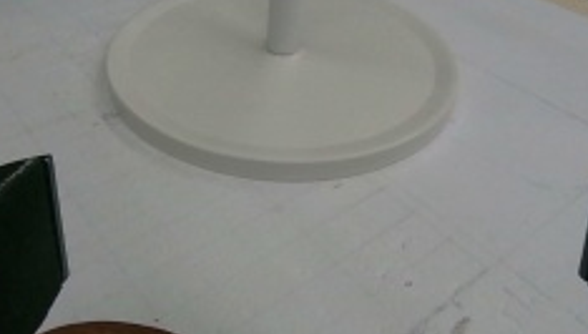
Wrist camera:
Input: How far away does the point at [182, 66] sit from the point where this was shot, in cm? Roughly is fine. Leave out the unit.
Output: 30
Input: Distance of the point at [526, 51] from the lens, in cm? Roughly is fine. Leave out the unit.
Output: 37
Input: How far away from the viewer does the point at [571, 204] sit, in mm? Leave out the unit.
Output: 253
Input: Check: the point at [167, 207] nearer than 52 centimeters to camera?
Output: Yes.
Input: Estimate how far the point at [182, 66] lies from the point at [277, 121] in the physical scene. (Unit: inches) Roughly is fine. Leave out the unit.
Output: 3
